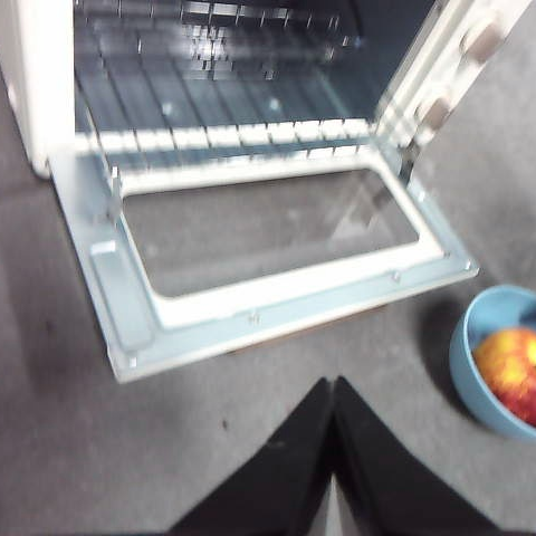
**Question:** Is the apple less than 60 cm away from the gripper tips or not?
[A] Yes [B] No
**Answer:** [A] Yes

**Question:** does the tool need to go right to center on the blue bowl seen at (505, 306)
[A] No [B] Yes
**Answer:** [B] Yes

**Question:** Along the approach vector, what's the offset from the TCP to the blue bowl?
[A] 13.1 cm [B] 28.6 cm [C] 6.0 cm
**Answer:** [B] 28.6 cm

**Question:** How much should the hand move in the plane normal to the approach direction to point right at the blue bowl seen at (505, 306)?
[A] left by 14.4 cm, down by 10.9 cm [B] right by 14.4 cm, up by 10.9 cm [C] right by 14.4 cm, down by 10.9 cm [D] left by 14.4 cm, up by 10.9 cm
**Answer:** [C] right by 14.4 cm, down by 10.9 cm

